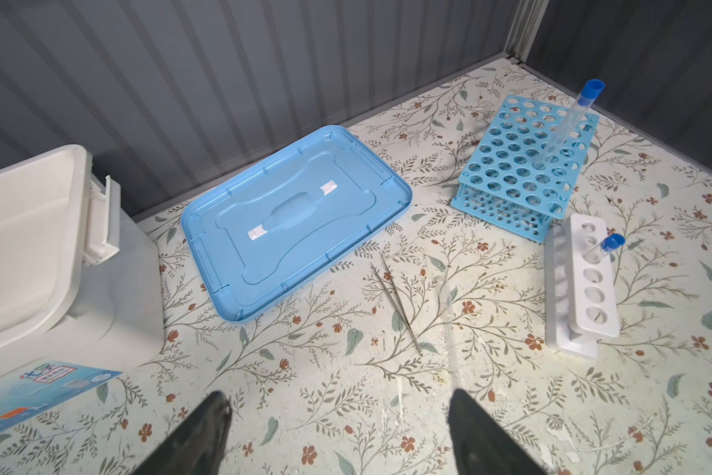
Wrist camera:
Operator check: the thin tweezers seen at (396, 304) left or right of TCP?
Options: left | right
=> right
What forward advance puts the fingertips level with the thin tweezers seen at (396, 304)?
Options: 80 millimeters | 136 millimeters | 399 millimeters | 233 millimeters
=> 233 millimeters
